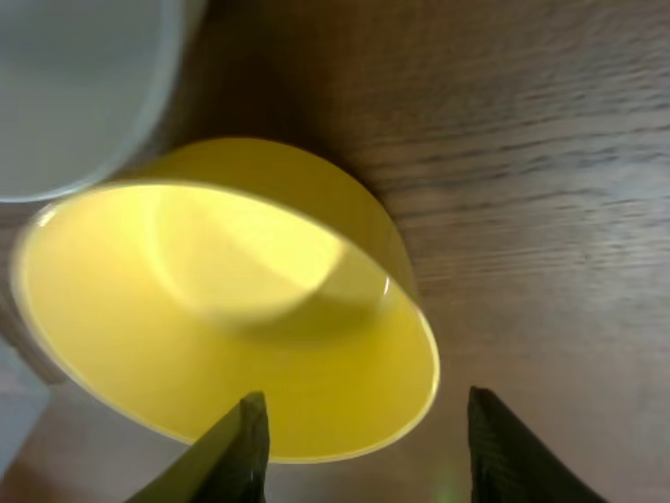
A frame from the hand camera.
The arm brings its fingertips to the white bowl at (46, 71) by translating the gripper 93 mm to the left, 64 mm up and 71 mm forward.
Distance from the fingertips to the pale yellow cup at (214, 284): 100 mm.
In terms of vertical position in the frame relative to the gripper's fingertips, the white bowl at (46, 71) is further up.
